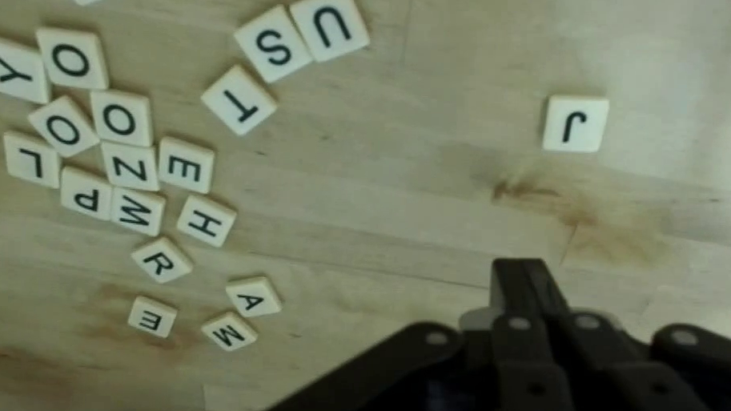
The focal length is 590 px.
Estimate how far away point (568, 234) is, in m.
0.224
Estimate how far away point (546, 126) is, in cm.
19.2
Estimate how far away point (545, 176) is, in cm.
20.9
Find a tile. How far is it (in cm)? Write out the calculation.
Location: (328, 18)
Opposite edges: (302, 37), (358, 11)
Size in pixels = √((358 − 302)² + (37 − 11)²) = 62 px
Physical size ≈ 1.9 cm
Distance from the camera = focal length × physical size / size in pixels = 590 × 1.9 / 62 = 18.1 cm
